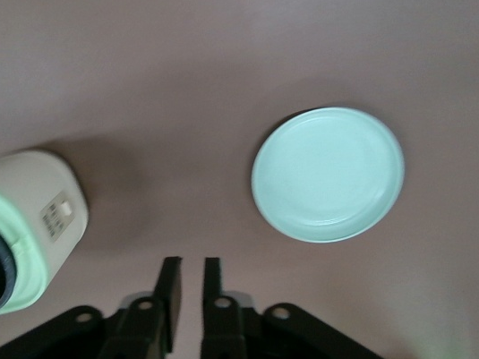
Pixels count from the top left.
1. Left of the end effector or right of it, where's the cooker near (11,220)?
left
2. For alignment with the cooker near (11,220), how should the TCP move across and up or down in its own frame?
left: 20.8 cm and down: 4.8 cm
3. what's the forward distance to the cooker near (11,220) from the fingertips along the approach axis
20.0 cm
